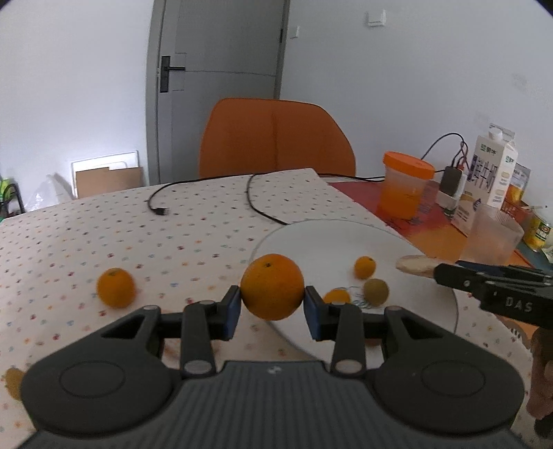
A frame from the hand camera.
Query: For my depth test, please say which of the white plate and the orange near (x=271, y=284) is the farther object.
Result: the white plate
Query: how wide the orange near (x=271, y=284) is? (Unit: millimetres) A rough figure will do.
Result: about 35 mm
